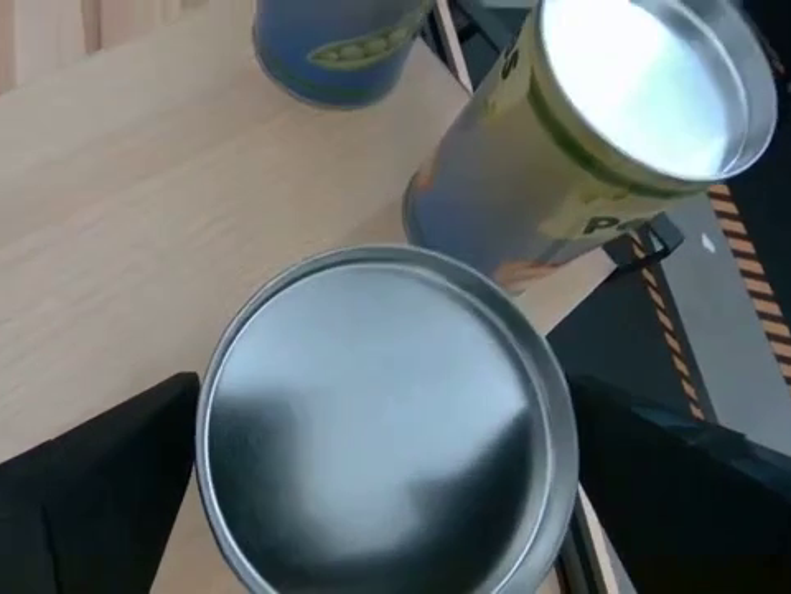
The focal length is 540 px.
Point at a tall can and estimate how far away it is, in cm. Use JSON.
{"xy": [332, 43], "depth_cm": 19.1}
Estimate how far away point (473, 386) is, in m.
0.104
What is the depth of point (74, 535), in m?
0.066
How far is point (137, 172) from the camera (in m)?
0.199
